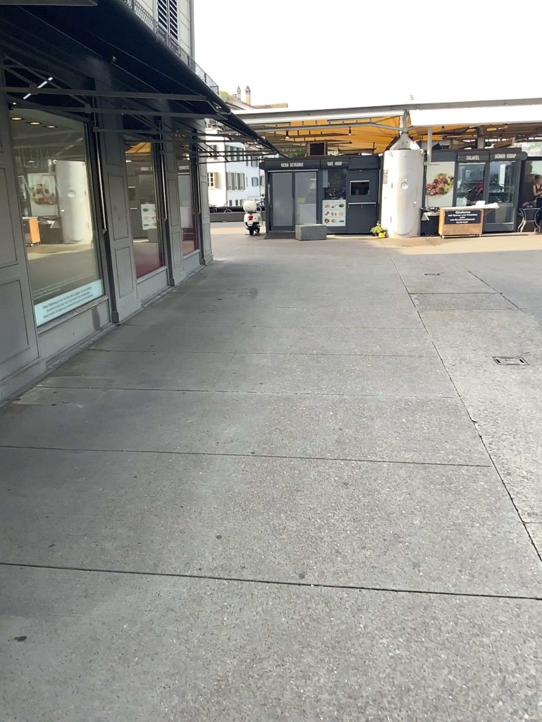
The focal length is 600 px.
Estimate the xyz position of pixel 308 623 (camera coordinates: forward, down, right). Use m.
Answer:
(2.09, 0.94, 0.13)

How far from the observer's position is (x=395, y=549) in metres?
2.52

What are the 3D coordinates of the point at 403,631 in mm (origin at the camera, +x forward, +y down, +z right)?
(2041, 946, 454)

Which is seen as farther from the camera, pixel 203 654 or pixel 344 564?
pixel 344 564

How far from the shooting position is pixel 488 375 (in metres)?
4.82

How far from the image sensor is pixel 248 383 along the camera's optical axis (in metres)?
4.68

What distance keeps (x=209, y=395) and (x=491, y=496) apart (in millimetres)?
2193

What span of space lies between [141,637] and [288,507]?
1005 mm

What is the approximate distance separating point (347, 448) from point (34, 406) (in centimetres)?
230

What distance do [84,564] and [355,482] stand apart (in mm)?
1378

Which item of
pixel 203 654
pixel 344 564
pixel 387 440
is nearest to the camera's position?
pixel 203 654

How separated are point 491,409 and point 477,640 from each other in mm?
2313

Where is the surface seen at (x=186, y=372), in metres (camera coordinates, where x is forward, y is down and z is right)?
(4.99, 0.16, -0.69)

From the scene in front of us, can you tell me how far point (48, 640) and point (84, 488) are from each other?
1.10 metres

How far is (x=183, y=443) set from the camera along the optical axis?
11.9ft

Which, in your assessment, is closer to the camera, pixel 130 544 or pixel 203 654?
pixel 203 654

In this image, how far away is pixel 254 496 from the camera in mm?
2975

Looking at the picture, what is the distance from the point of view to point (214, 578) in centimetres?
235

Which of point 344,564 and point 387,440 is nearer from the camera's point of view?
point 344,564

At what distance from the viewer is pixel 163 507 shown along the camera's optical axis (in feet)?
9.43

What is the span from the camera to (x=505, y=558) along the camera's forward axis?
243 cm

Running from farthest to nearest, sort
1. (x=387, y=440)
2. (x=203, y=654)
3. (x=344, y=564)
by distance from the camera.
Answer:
(x=387, y=440) > (x=344, y=564) > (x=203, y=654)

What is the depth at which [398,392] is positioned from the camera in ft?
14.6
